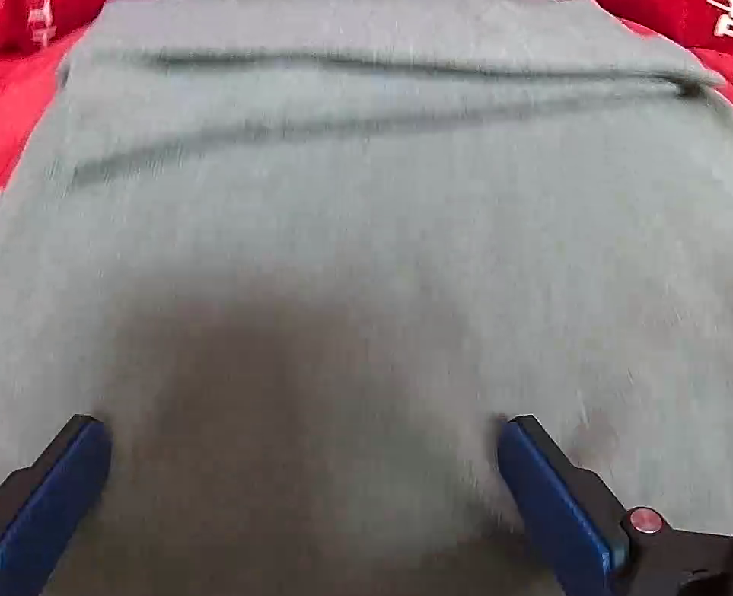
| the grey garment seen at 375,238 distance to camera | 142 millimeters |
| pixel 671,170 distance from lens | 185 millimeters |
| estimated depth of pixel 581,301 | 137 millimeters |
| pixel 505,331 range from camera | 129 millimeters |
